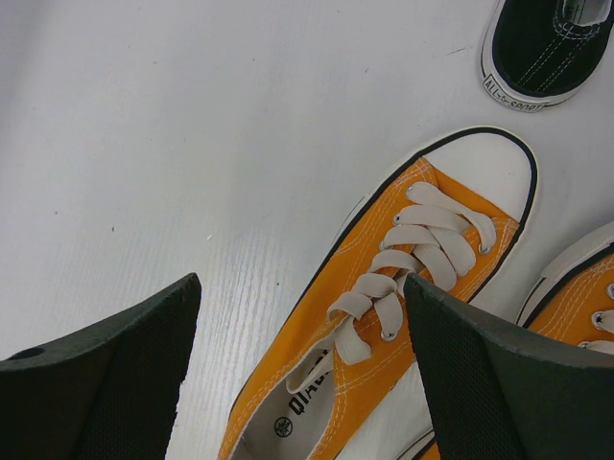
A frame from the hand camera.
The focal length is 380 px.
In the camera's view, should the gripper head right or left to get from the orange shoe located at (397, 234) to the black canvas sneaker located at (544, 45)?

Right.

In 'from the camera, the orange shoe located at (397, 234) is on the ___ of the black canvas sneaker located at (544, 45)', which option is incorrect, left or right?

Right.

